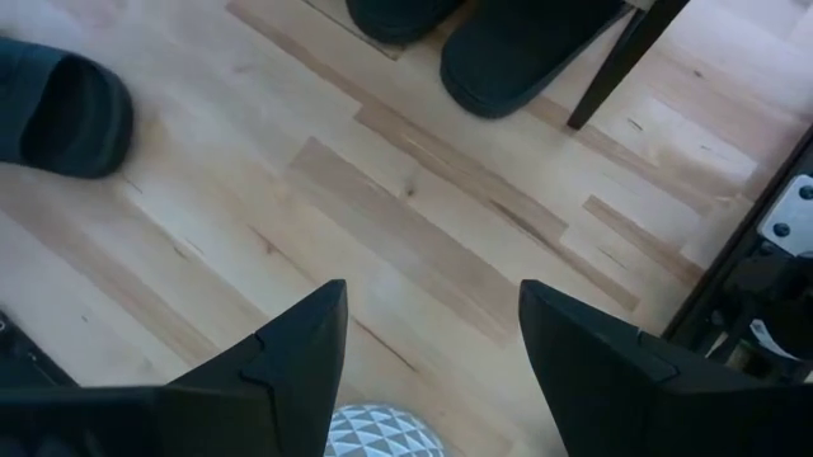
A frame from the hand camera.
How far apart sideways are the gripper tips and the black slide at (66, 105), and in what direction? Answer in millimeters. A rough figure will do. 291mm to the left
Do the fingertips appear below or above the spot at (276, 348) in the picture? above
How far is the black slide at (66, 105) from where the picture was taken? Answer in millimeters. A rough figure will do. 337mm
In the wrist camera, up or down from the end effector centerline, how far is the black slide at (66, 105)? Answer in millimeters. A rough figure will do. 33mm up
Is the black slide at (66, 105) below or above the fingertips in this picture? above
